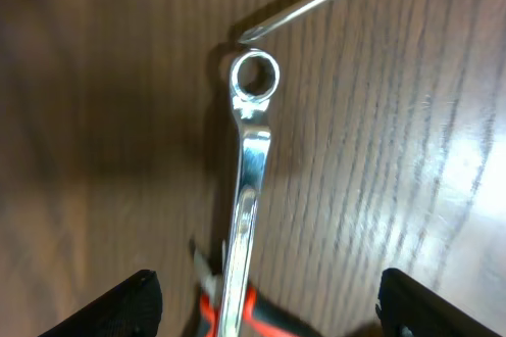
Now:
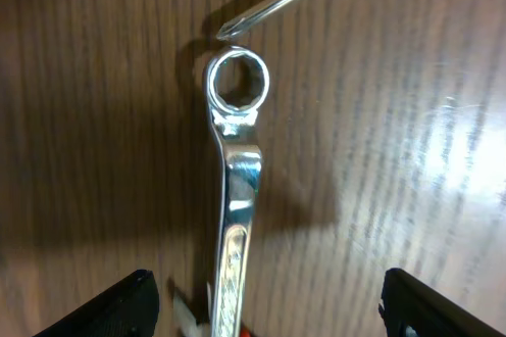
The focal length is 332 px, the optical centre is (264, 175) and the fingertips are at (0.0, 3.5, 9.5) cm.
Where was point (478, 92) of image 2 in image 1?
[451, 92]
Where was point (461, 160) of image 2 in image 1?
[437, 148]
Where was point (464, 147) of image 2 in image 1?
[440, 137]
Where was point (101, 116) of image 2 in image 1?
[146, 102]
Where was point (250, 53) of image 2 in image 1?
[265, 54]
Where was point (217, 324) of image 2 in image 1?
[228, 284]
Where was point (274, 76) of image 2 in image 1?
[284, 73]
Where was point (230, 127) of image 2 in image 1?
[246, 112]
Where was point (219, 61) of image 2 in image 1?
[241, 60]
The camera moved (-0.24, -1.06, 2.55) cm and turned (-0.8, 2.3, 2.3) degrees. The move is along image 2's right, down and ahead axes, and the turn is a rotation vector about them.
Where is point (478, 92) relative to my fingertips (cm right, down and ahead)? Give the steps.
In image 1: (451, 92)
Lens distortion: small
Without the rotation = (451, 92) rotated by (0.8, -2.3, -2.3) degrees = (431, 82)
Parallax in x = 431 - 478 = -47 px
Pixels from centre = 431 - 264 = 167 px
Depth = (focal length * move right - pixels from centre * move ahead) / parallax = (332 * (-0.24) - 167 * 2.55) / (-47) = (-79.68 - 425.85) / (-47) = -505.53 / (-47) = 10.8 cm
Right of the camera = (x - centre x) * depth / focal length = (478 - 264) * 10.8 / 332 = 7.0 cm
Down from the camera = (y - centre y) * depth / focal length = (92 - 175) * 10.8 / 332 = -2.7 cm
Offset = (right, down, depth) - fingertips = (7.0, -2.7, 10.8) - (0.0, 3.5, 9.5) = (7.0, -6.2, 1.3) cm
Between the fingers? no
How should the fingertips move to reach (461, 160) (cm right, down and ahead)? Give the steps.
In image 1: (437, 148)
Lens distortion: small
Without the rotation = (437, 148) rotated by (0.8, -2.3, -2.3) degrees = (419, 137)
Parallax in x = 419 - 461 = -42 px
Pixels from centre = 419 - 264 = 155 px
Depth = (focal length * move right - pixels from centre * move ahead) / parallax = (332 * (-0.24) - 155 * 2.55) / (-42) = (-79.68 - 395.25) / (-42) = -474.93 / (-42) = 11.3 cm
Right of the camera = (x - centre x) * depth / focal length = (461 - 264) * 11.3 / 332 = 6.7 cm
Down from the camera = (y - centre y) * depth / focal length = (160 - 175) * 11.3 / 332 = -0.5 cm
Offset = (right, down, depth) - fingertips = (6.7, -0.5, 11.3) - (0.0, 3.5, 9.5) = (6.7, -4.0, 1.8) cm
Between the fingers? no
